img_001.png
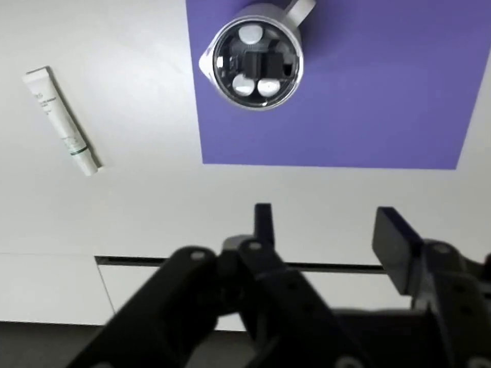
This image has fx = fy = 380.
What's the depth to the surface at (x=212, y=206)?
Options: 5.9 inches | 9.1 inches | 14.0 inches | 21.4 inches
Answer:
21.4 inches
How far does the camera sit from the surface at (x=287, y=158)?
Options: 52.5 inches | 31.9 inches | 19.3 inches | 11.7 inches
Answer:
19.3 inches
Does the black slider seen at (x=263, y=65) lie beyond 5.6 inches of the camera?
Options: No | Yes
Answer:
Yes
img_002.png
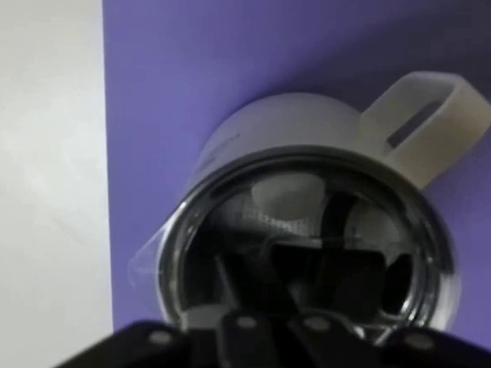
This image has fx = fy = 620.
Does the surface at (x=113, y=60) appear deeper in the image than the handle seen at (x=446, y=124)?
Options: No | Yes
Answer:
Yes
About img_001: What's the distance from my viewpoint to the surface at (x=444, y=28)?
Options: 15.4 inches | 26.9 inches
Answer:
15.4 inches
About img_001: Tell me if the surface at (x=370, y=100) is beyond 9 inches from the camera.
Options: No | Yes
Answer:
Yes
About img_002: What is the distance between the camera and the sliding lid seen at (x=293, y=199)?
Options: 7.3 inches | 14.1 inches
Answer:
7.3 inches
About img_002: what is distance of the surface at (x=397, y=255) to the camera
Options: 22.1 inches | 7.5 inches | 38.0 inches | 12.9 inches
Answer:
7.5 inches
